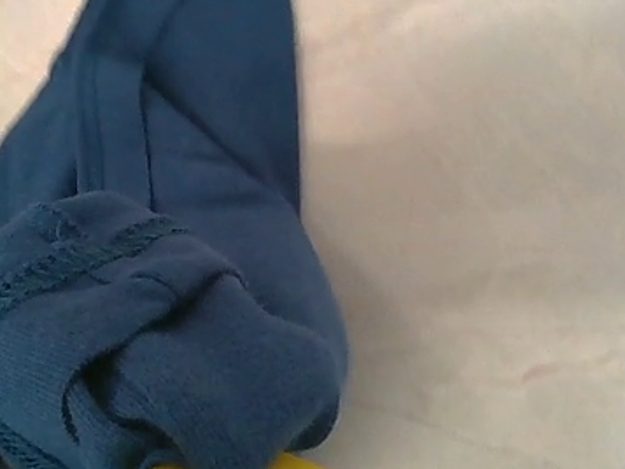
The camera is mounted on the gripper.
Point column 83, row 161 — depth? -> 25.5 cm
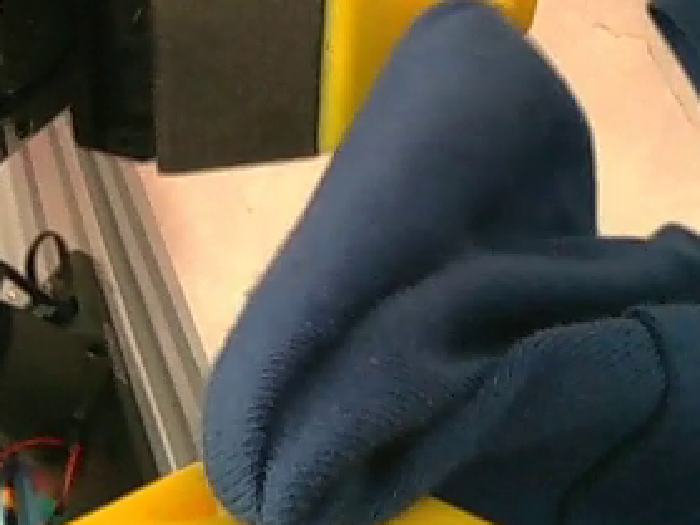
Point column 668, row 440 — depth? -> 10.3 cm
